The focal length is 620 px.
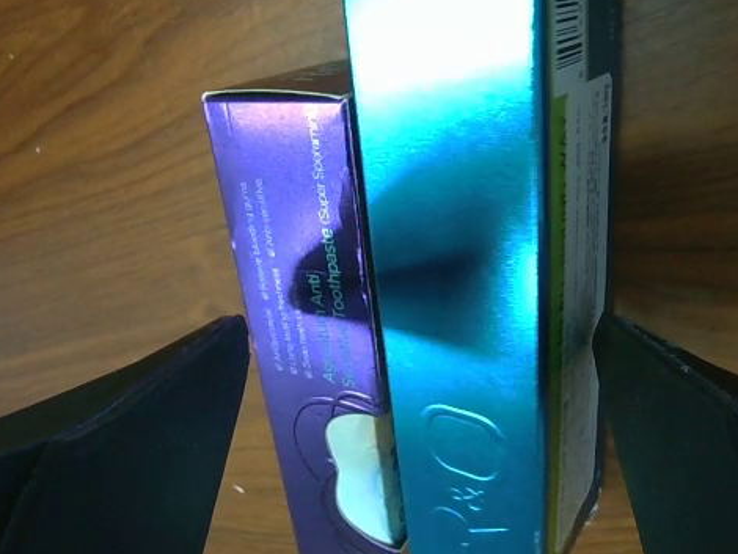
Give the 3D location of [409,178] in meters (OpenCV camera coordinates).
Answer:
(0.008, -0.020, 0.123)

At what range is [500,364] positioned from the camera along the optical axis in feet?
0.427

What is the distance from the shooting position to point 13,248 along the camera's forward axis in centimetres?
30.9

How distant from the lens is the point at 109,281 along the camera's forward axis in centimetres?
28.1

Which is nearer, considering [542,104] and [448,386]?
[542,104]

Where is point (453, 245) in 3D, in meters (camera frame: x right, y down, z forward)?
(0.017, -0.006, 0.124)

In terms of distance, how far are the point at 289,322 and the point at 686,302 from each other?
104mm

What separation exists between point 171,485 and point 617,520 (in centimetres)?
15.1

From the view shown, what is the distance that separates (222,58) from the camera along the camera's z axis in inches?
7.78

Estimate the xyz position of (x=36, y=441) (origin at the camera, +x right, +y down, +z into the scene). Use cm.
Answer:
(-4.0, 2.0, 7.9)

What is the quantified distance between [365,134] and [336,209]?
21mm

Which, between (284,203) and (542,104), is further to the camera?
(284,203)

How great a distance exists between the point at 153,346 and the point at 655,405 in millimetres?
231

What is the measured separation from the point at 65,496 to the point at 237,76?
5.87 inches

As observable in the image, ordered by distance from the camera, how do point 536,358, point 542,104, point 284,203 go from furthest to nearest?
point 284,203 > point 536,358 > point 542,104

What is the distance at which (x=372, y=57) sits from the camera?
0.116 meters

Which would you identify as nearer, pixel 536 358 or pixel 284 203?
pixel 536 358

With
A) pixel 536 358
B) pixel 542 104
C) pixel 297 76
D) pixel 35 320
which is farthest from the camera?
pixel 35 320

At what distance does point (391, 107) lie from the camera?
119mm

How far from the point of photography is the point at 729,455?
0.082 metres

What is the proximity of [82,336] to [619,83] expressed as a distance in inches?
10.71

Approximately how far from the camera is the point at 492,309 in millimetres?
126

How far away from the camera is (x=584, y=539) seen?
0.680 feet
